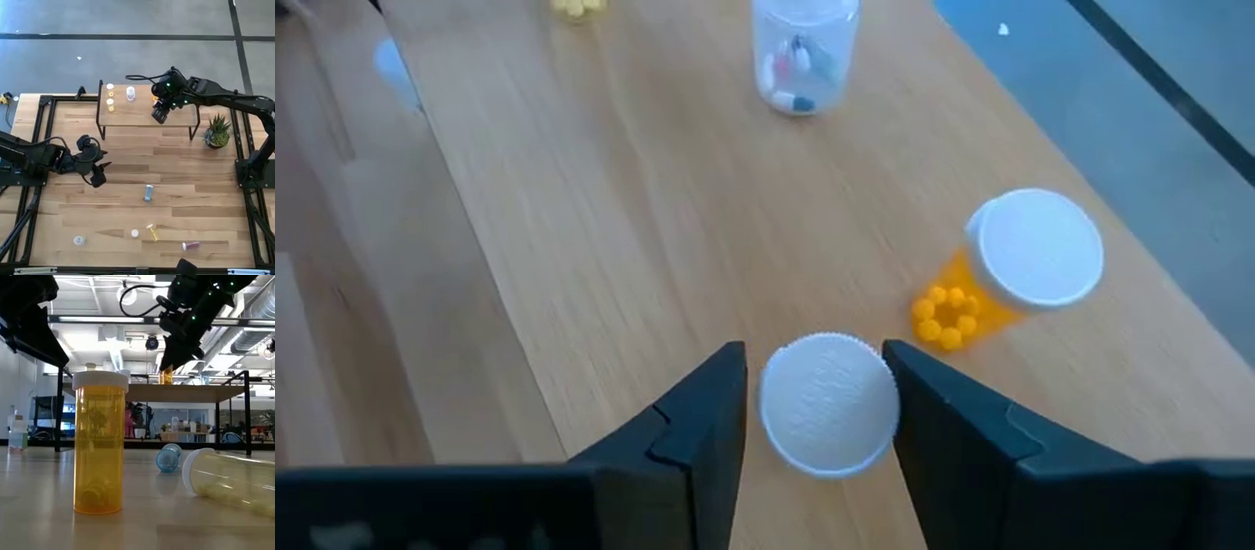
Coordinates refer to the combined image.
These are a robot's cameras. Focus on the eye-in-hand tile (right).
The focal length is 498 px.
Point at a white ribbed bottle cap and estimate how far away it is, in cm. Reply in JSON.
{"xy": [828, 401], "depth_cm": 9.1}
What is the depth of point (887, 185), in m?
0.181
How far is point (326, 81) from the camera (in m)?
0.360
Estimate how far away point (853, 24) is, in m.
0.155
